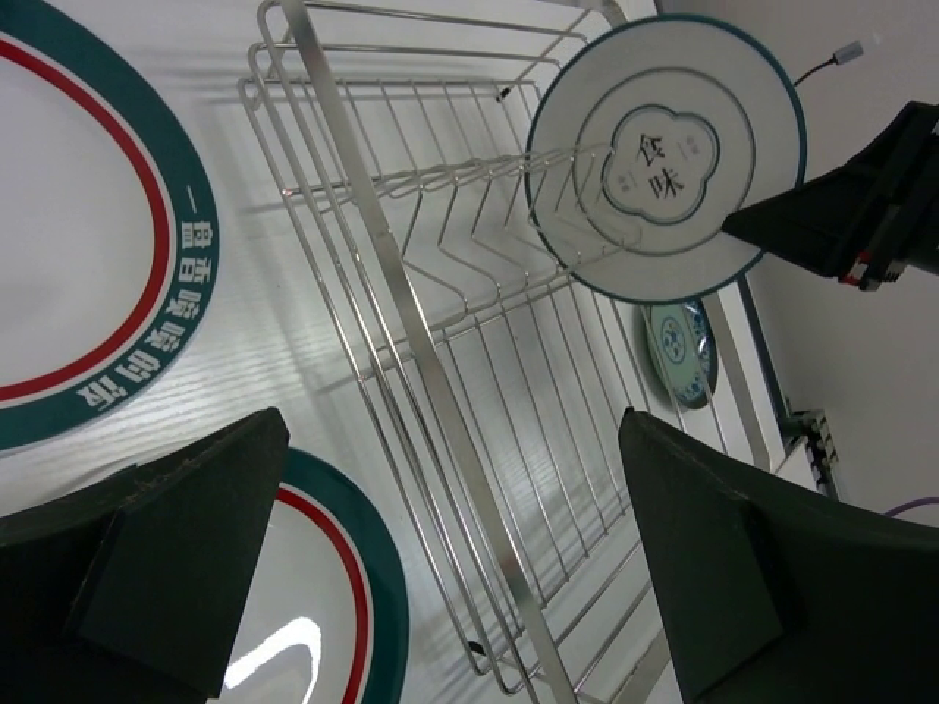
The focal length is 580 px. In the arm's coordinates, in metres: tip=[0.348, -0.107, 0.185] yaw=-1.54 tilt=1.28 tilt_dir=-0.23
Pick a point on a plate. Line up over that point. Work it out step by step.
Plate: pixel (109, 242)
Where the gripper would land: (215, 479)
Offset right in the picture ≈ -0.065 m
Offset up in the picture ≈ 0.100 m
Picture right, in the arm's axes = (cos(yaw), sin(yaw)) = (cos(-1.54), sin(-1.54)) = (0.031, -1.000)
Picture up, in the arm's axes = (-sin(yaw), cos(yaw)) = (1.000, 0.031)
Move = offset right × picture right + offset up × picture up = -0.065 × (0.031, -1.000) + 0.100 × (1.000, 0.031) = (0.098, 0.068) m
New position = tip + move = (0.348, -0.107) + (0.098, 0.068) = (0.446, -0.039) m
Length of the move = √(0.098² + 0.068²) = 0.119 m
Lined up before the move (within 0.02 m)? 0.119 ≥ 0.02, so no
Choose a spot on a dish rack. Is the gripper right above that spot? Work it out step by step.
Dish rack: pixel (496, 373)
Where the gripper would land: (215, 479)
Offset right in the picture ≈ 0.192 m
Offset up in the picture ≈ 0.089 m
Picture right, in the arm's axes = (cos(yaw), sin(yaw)) = (cos(-1.54), sin(-1.54)) = (0.031, -1.000)
Picture up, in the arm's axes = (-sin(yaw), cos(yaw)) = (1.000, 0.031)
Move = offset right × picture right + offset up × picture up = 0.192 × (0.031, -1.000) + 0.089 × (1.000, 0.031) = (0.095, -0.189) m
New position = tip + move = (0.348, -0.107) + (0.095, -0.189) = (0.443, -0.296) m
Length of the move = √(0.095² + (-0.189)²) = 0.212 m
Lined up (within 0.02 m)? 0.212 ≥ 0.02, so no
